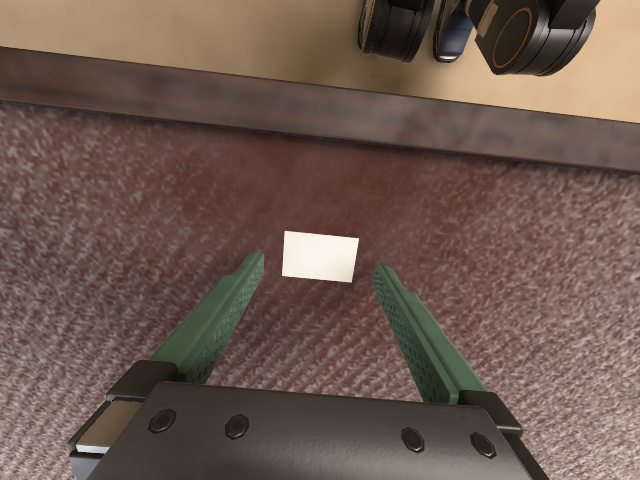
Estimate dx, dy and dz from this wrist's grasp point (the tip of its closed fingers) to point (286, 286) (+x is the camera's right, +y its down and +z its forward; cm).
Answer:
(-2.9, 1.9, 3.0)

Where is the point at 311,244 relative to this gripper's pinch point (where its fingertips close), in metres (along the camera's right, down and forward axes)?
(-0.007, -0.018, 0.017)

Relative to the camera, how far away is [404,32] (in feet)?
1.34

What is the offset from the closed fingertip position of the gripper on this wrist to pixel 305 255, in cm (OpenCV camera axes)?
(-1.2, -0.9, 2.0)

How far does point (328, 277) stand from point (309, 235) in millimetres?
41

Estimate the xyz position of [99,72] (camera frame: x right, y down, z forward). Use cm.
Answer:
(-13.5, -10.3, 13.9)

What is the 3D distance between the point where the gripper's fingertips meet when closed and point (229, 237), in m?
0.08

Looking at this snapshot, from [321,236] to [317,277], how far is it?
3.7 centimetres

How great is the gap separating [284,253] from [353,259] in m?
0.06

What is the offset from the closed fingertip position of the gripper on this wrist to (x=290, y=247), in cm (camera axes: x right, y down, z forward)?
(-2.4, -1.5, 1.8)

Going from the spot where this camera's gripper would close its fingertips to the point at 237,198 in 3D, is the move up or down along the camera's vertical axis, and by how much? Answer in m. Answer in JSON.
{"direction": "up", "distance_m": 0.053}

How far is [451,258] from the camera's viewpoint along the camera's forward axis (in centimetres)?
18.8

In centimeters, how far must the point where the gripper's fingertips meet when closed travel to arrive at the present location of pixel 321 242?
2.6

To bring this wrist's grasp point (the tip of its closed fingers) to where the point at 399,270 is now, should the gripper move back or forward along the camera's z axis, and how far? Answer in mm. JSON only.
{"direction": "forward", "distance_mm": 25}

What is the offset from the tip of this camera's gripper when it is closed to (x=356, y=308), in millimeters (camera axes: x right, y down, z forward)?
(33, 40, 37)

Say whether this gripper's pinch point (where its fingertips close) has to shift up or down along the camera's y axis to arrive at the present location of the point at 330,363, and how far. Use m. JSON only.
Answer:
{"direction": "down", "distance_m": 0.100}

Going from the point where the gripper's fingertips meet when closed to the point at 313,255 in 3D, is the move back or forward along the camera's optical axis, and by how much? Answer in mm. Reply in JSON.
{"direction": "forward", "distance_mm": 20}

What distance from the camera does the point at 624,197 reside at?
172mm

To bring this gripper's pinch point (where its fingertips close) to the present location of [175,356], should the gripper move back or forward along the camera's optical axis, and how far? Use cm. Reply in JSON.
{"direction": "back", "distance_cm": 9.4}

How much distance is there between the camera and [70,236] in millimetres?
184
